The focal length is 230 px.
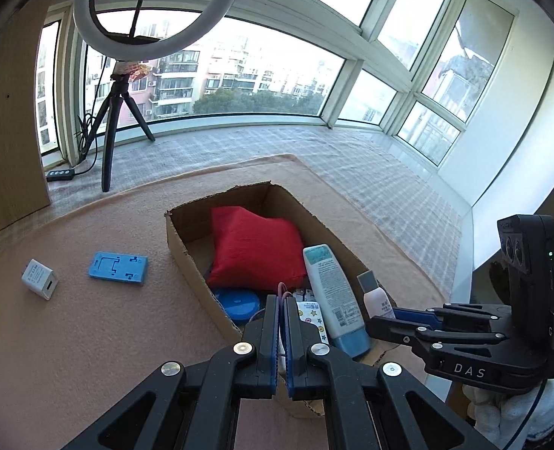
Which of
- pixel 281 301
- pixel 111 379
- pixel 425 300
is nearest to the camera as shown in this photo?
pixel 281 301

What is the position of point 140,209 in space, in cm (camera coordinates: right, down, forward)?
(-20.8, -2.7, 31.0)

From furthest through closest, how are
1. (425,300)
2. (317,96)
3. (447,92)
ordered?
(447,92) > (317,96) > (425,300)

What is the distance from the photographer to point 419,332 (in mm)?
124

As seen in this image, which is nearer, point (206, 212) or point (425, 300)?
point (206, 212)

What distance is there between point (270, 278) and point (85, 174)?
396mm

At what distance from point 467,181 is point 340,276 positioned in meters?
1.473

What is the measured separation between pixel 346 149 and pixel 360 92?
0.461m

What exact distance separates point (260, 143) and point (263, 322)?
562 mm

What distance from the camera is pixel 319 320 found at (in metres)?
0.232

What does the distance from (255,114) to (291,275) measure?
23.70 inches

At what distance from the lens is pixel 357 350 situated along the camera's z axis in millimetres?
221

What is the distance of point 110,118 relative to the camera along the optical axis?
286 mm

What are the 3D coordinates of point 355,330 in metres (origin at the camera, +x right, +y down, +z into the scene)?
(0.089, 0.118, 0.232)

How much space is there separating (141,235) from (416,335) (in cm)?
32.8

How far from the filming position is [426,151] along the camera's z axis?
1.294 meters

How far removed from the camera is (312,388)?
0.059 metres

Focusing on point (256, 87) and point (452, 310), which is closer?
point (452, 310)

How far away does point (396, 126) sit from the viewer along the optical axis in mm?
1334

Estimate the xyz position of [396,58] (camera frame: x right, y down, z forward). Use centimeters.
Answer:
(58.0, -84.0, 81.8)

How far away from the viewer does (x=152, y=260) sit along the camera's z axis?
0.260 metres

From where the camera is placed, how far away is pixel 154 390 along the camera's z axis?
0.161ft

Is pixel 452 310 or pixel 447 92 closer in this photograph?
pixel 452 310
